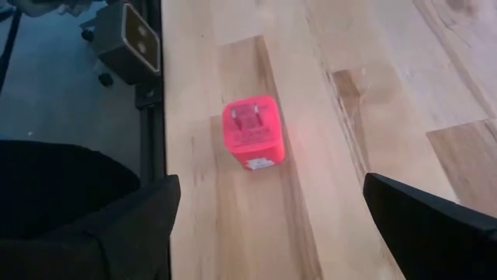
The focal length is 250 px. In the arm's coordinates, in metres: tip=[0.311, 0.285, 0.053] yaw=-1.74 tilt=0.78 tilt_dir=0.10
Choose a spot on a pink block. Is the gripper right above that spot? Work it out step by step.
Pink block: pixel (252, 134)
Where the gripper would land: (294, 202)
Gap right in the image ~ -0.018 m
Gap up in the image ~ 0.033 m
Image right, in the arm's axes = (cos(yaw), sin(yaw)) = (cos(-1.74), sin(-1.74)) = (-0.168, -0.986)
Image up, in the arm's axes = (-sin(yaw), cos(yaw)) = (0.986, -0.168)
Move = gap right * image right + gap up * image up = -0.018 * (-0.168, -0.986) + 0.033 * (0.986, -0.168) = (0.036, 0.012) m
Goal = tip + move = (0.311, 0.285) + (0.036, 0.012) = (0.347, 0.297) m
Length of the move = sqrt(0.036**2 + 0.012**2) = 0.038 m
Lined up (within 0.02 m)? 0.038 >= 0.02, so no
